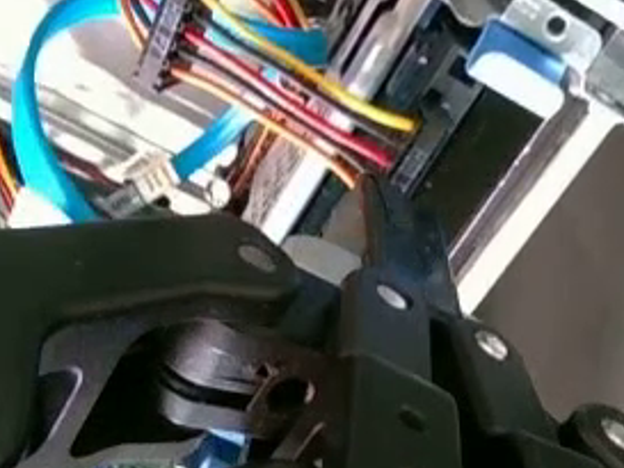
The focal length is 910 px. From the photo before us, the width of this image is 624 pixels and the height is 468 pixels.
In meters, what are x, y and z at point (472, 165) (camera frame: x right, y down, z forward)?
(0.030, -0.013, 0.170)

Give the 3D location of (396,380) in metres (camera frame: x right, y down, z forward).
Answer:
(0.009, 0.016, 0.098)

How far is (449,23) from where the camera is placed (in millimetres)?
166

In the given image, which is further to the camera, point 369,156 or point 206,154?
point 206,154

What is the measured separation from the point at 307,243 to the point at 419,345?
2.9 cm

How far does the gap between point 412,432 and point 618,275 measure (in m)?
0.172

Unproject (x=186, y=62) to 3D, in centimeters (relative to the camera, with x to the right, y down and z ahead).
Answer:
(-2.3, -3.1, 16.8)

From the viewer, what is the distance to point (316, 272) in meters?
0.131

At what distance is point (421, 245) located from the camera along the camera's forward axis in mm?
146

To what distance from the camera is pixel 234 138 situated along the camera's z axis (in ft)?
0.895

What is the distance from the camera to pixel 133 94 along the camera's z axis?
1.067 ft

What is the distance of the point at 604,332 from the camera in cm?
23.9

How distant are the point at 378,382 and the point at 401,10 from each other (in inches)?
4.04

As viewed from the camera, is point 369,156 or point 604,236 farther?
point 604,236

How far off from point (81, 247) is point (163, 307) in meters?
0.011

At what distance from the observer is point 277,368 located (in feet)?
0.363

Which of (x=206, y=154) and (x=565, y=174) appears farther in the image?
(x=206, y=154)

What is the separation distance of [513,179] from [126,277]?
0.095 meters

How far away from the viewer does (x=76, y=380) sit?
0.094 metres

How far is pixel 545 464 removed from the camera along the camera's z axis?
0.095 metres

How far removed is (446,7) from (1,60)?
0.204m
